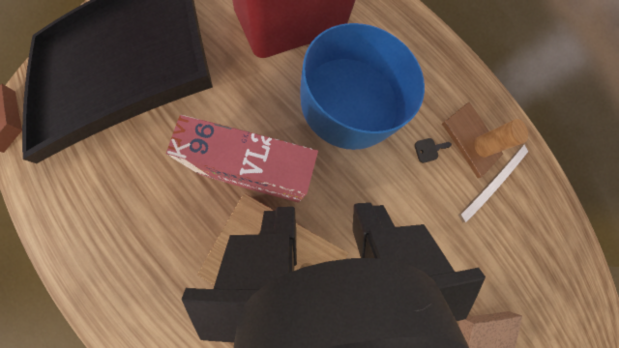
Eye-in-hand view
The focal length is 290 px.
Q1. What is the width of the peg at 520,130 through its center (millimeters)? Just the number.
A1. 24

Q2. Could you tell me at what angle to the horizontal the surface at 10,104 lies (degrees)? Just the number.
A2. 90

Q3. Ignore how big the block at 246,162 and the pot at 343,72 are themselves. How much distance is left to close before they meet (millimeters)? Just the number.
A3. 33

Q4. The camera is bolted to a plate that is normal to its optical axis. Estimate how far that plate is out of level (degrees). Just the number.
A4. 11

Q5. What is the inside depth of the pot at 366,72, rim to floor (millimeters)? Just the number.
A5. 57

